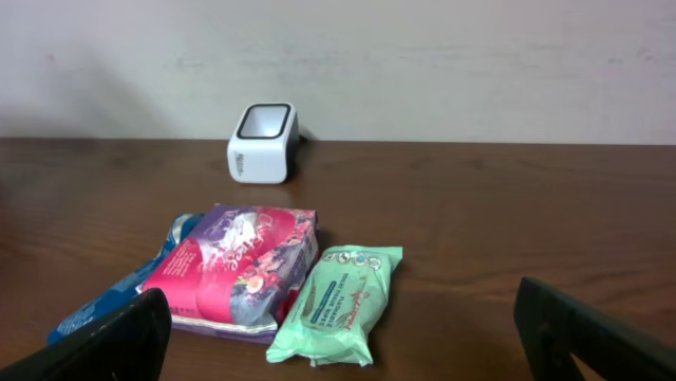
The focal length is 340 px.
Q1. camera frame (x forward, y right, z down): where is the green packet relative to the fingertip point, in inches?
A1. (6.8, 0.1, 2.2)

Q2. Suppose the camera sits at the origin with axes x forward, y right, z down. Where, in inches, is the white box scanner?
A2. (18.9, -3.8, -2.8)

